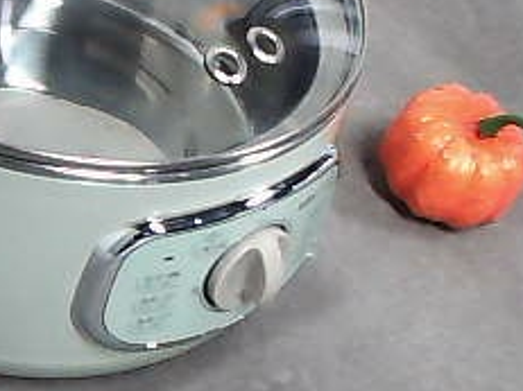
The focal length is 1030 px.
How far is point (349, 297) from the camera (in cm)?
51.4
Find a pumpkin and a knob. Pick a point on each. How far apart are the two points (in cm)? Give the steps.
Pumpkin: at (458, 157), depth: about 54.1 cm
Knob: at (245, 276), depth: about 38.9 cm
Difference in the image plane: about 11.8 cm
Depth difference = 54.1 - 38.9 = 15.2 cm
Distance = sqrt(difference in the image plane^2 + depth difference^2) = sqrt(11.8^2 + 15.2^2) = 19.2 cm
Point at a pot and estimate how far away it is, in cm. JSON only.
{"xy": [44, 44], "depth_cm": 50.1}
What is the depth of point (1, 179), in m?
0.324
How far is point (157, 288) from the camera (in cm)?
36.8
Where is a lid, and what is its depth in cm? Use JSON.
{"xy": [150, 28], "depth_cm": 50.0}
